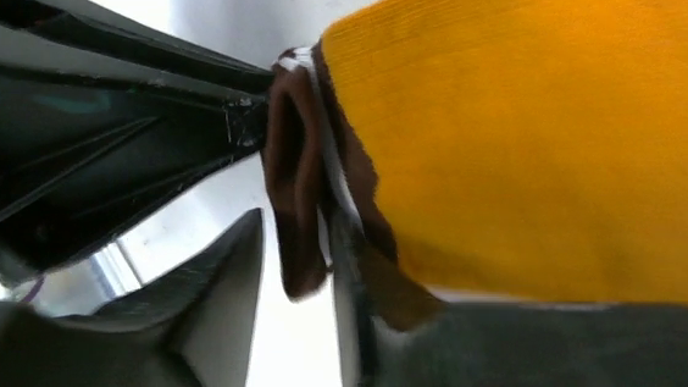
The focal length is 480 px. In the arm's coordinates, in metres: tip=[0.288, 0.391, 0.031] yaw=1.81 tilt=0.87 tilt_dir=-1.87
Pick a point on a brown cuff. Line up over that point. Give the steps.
Brown cuff: pixel (294, 189)
Where the gripper would land: (296, 221)
Error right in the picture: about 0.002 m
Error up in the picture: about 0.013 m
Picture right, in the arm's axes = (cos(yaw), sin(yaw)) = (cos(1.81), sin(1.81)) = (-0.237, 0.972)
Picture up, in the arm's axes = (-sin(yaw), cos(yaw)) = (-0.972, -0.237)
Move = error right * picture right + error up * picture up = 0.002 * (-0.237, 0.972) + 0.013 * (-0.972, -0.237) = (-0.013, -0.001) m
New position = tip + move = (0.288, 0.391) + (-0.013, -0.001) = (0.275, 0.390) m
Length of the move = sqrt((-0.013)^2 + (-0.001)^2) = 0.013 m
Lined up to begin with (within 0.02 m)? 0.013 < 0.02, so yes
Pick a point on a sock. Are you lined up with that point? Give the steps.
Sock: pixel (523, 116)
Where the gripper would land: (296, 221)
Error right in the picture: about 0.057 m
Error up in the picture: about 0.048 m
Picture right, in the arm's axes = (cos(yaw), sin(yaw)) = (cos(1.81), sin(1.81)) = (-0.237, 0.972)
Picture up, in the arm's axes = (-sin(yaw), cos(yaw)) = (-0.972, -0.237)
Move = error right * picture right + error up * picture up = 0.057 * (-0.237, 0.972) + 0.048 * (-0.972, -0.237) = (-0.060, 0.044) m
New position = tip + move = (0.288, 0.391) + (-0.060, 0.044) = (0.228, 0.435) m
Length of the move = sqrt((-0.060)^2 + 0.044^2) = 0.074 m
Lined up (within 0.02 m)? 0.074 >= 0.02, so no
